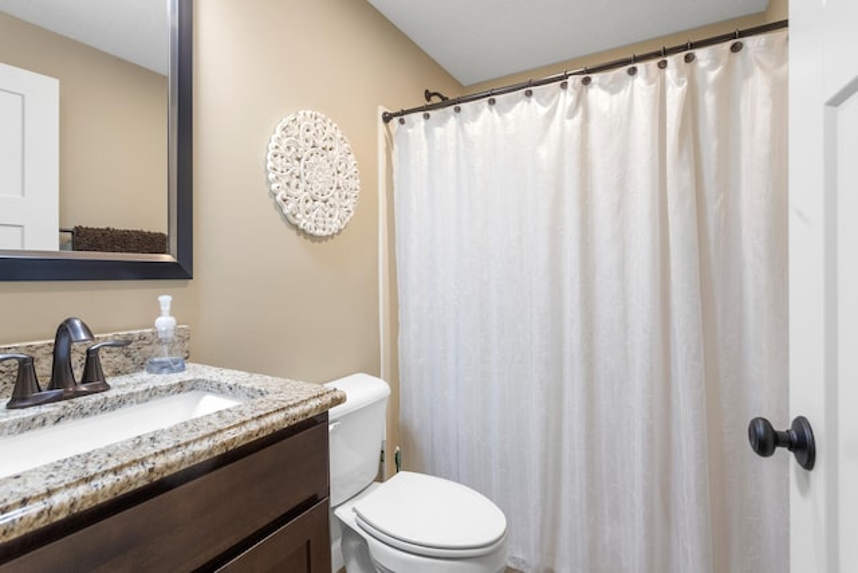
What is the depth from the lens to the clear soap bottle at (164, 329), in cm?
106.4
